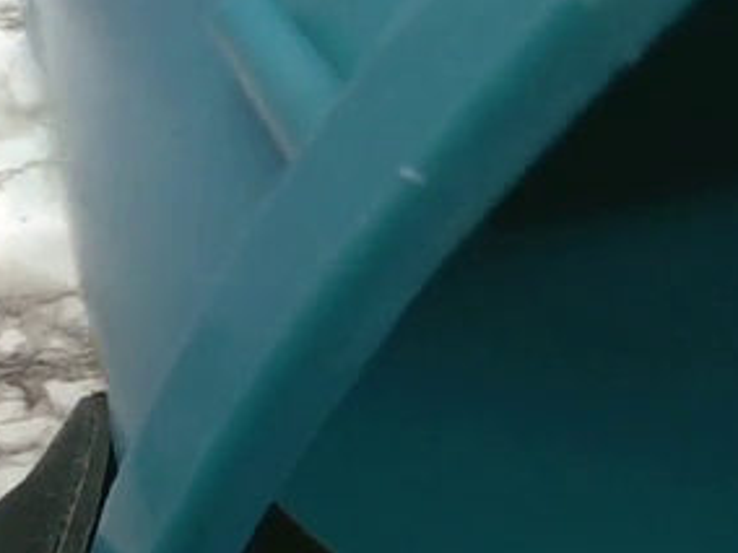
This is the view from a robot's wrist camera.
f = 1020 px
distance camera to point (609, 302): 23 centimetres.
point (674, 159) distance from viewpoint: 25 centimetres.
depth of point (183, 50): 11 centimetres.
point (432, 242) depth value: 6 centimetres.
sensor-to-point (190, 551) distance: 7 centimetres.
